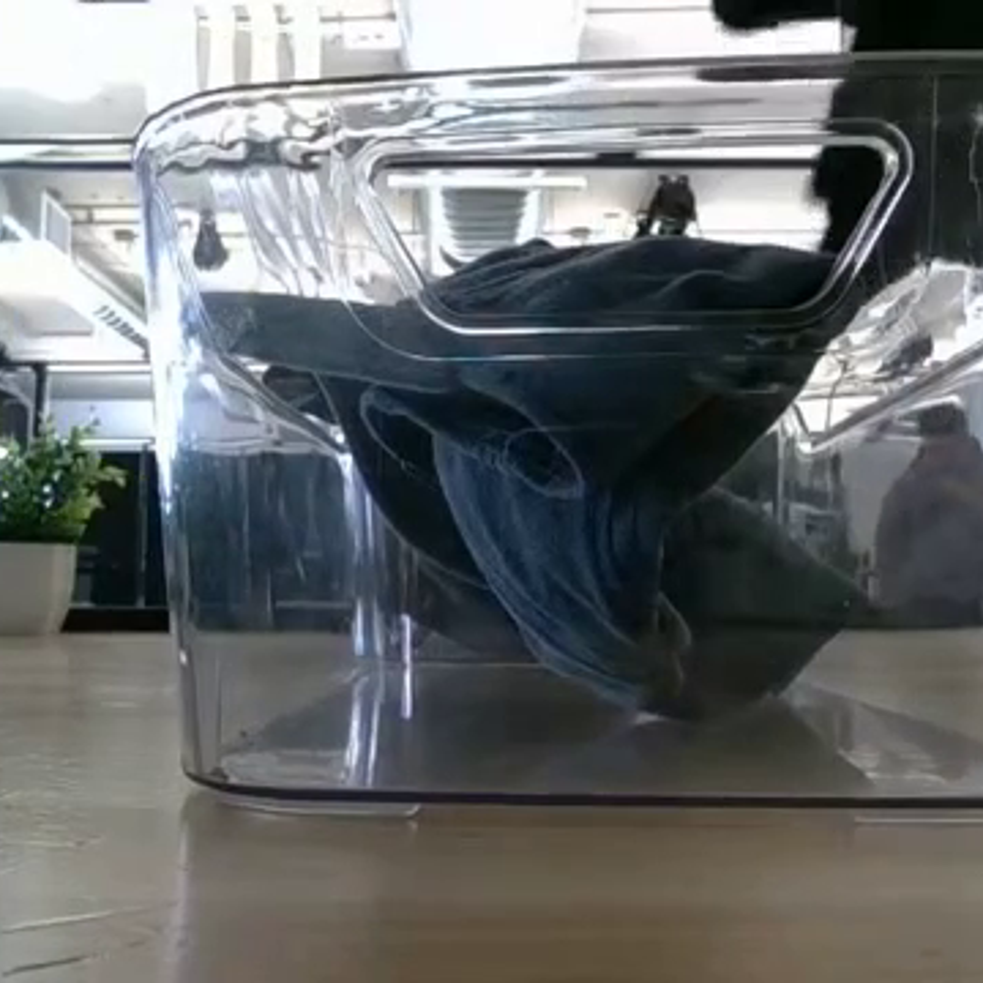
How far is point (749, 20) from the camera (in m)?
0.288
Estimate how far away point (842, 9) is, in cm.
27.7
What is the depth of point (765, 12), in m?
0.284
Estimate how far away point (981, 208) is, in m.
0.249
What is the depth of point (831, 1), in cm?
27.5
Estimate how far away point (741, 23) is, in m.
0.288
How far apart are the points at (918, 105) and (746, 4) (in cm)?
11.0
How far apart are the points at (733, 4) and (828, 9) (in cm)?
2.9
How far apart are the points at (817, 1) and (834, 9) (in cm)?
0.6
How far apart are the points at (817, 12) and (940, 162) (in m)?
0.067
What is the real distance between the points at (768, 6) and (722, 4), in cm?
1.5
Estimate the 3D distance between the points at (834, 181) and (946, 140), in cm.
8.3
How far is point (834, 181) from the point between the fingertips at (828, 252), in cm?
2.5
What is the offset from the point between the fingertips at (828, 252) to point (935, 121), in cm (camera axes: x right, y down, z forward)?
1.2, -2.2, -2.7
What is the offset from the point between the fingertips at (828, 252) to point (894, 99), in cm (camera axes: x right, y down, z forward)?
0.5, -2.8, -2.5
